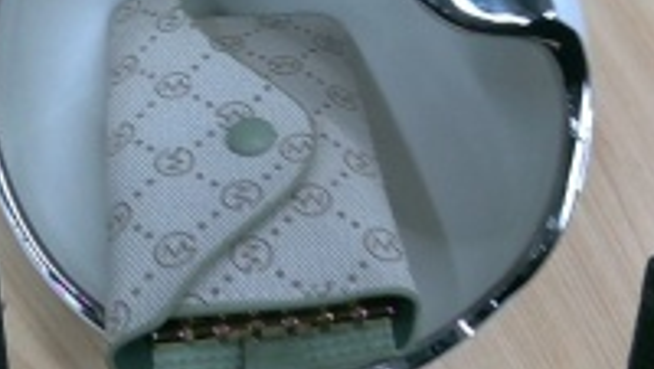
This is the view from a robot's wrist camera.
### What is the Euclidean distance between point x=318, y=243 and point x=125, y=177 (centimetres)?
around 4 centimetres

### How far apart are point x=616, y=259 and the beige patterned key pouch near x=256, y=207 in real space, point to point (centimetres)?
around 18 centimetres

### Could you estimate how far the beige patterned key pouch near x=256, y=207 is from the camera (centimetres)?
around 14 centimetres

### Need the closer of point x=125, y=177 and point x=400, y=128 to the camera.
point x=125, y=177

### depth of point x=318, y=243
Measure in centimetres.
around 14 centimetres

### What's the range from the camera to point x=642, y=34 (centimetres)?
around 30 centimetres

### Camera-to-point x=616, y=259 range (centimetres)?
around 28 centimetres

